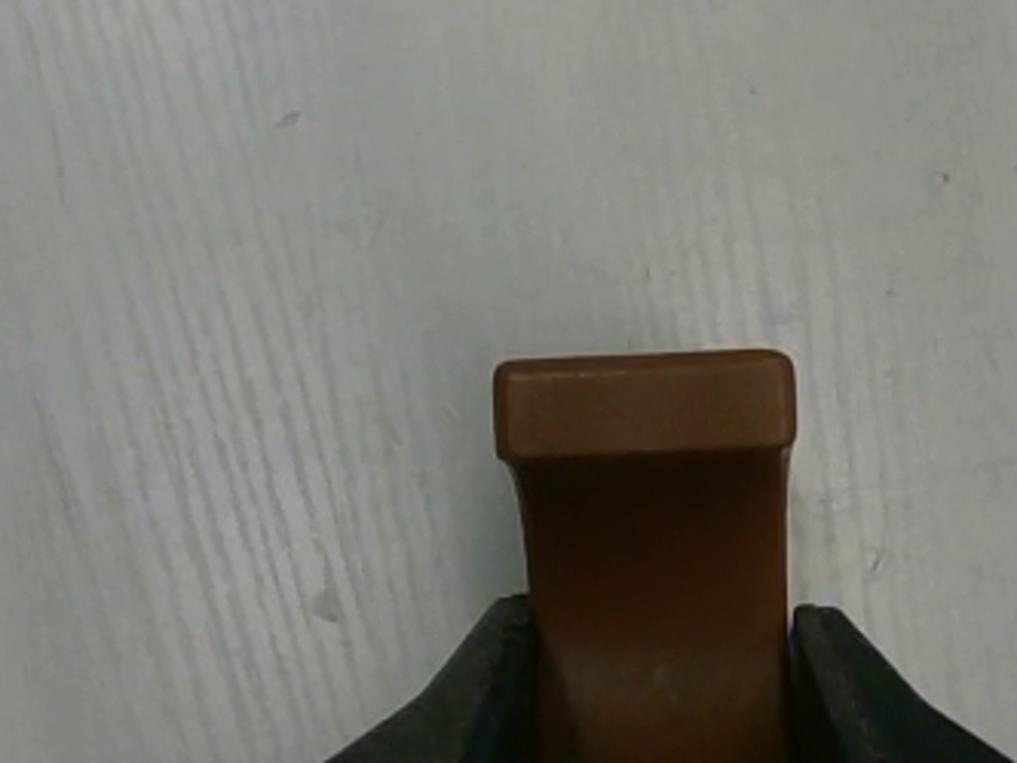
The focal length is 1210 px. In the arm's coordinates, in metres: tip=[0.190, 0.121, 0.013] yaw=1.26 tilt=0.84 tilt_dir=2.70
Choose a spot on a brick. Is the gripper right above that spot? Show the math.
Brick: pixel (638, 415)
Where the gripper would land: (677, 602)
Offset right in the image ≈ -0.007 m
Offset up in the image ≈ 0.023 m
Image right, in the arm's axes = (cos(yaw), sin(yaw)) = (cos(1.26), sin(1.26)) = (0.306, 0.952)
Image up, in the arm's axes = (-sin(yaw), cos(yaw)) = (-0.952, 0.306)
Move = offset right · image right + offset up · image up = -0.007 · (0.306, 0.952) + 0.023 · (-0.952, 0.306) = (-0.024, 0.000) m
New position = tip + move = (0.190, 0.121) + (-0.024, 0.000) = (0.166, 0.121) m
Distance to move = √((-0.024)² + 0.000²) = 0.024 m
Lined up (within 0.02 m)? 0.024 ≥ 0.02, so no
